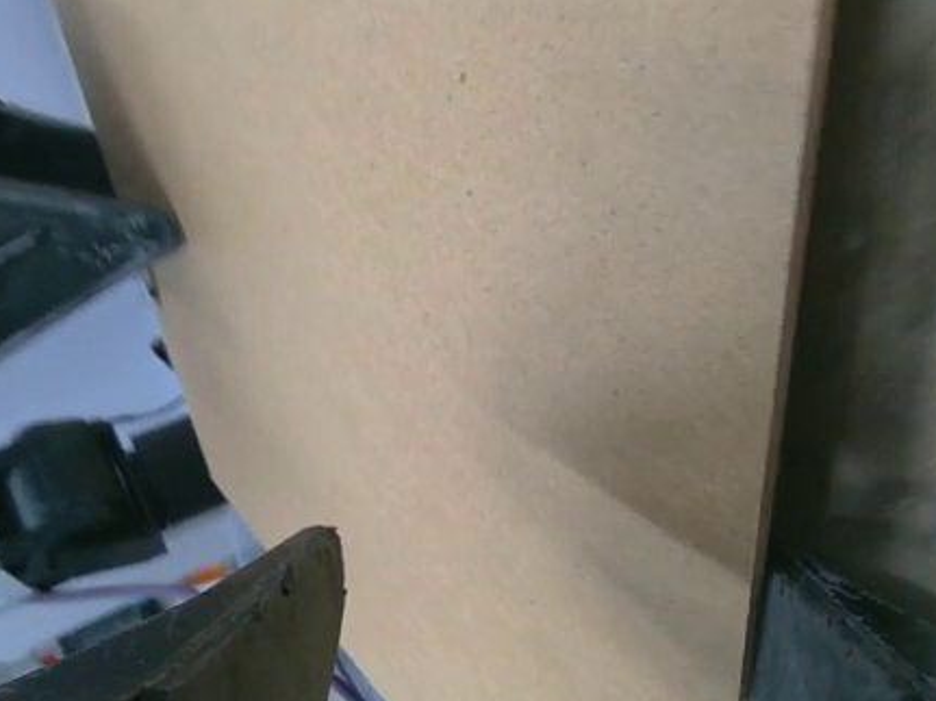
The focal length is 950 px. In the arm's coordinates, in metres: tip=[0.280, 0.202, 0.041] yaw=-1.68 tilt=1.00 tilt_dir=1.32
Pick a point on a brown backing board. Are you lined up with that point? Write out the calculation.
Brown backing board: at (450, 66)
Going straight down, the gripper lands at: (604, 516)
Gap right in the image: about -0.043 m
Gap up in the image: about 0.061 m
Image right, in the arm's axes = (cos(yaw), sin(yaw)) = (cos(-1.68), sin(-1.68)) = (-0.109, -0.994)
Image up, in the arm's axes = (-sin(yaw), cos(yaw)) = (0.994, -0.109)
Move = gap right * image right + gap up * image up = -0.043 * (-0.109, -0.994) + 0.061 * (0.994, -0.109) = (0.065, 0.036) m
Target = tip + move = (0.280, 0.202) + (0.065, 0.036) = (0.345, 0.238) m
Distance to move = sqrt(0.065^2 + 0.036^2) = 0.074 m
Lined up (within 0.02 m)? 0.074 >= 0.02, so no
